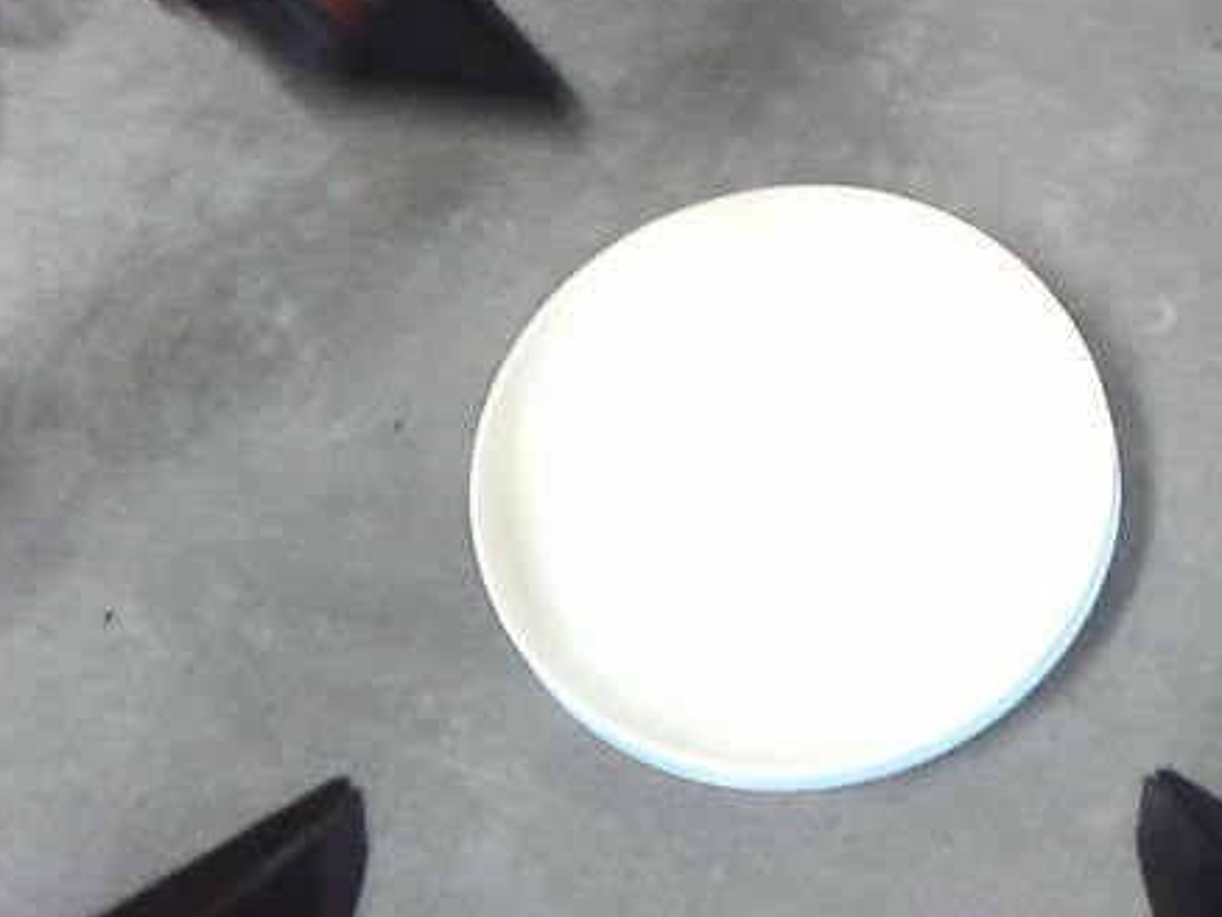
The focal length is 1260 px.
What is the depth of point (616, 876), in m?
0.376
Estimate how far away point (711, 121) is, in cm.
51.3
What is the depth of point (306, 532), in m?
0.453
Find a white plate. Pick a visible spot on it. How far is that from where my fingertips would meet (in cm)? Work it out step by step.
Where the fingertips would meet: pixel (762, 816), depth: about 12.3 cm
White plate: pixel (795, 482), depth: about 42.4 cm
Ahead = object depth - fingertip depth = 42.4 - 12.3 = 30.1 cm
Right of the fingertips: about 1.4 cm
Down from the fingertips: about -4.0 cm
Straight-line distance = sqrt(ahead^2 + right^2 + down^2) = sqrt(30.1^2 + 1.4^2 + (-4.0)^2) = 30.4 cm
